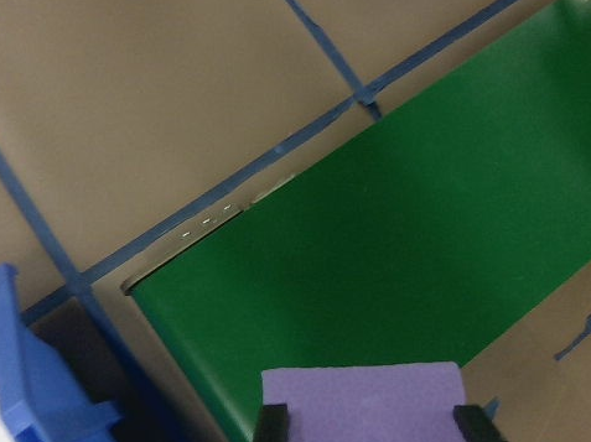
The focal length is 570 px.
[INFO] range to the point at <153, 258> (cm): 40.0
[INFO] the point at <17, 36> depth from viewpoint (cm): 43.5
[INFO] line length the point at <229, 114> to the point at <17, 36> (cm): 16.6
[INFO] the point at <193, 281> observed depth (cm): 32.9
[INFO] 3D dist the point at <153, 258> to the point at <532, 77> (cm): 28.3
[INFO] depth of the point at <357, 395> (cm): 15.4
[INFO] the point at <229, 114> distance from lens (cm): 42.8
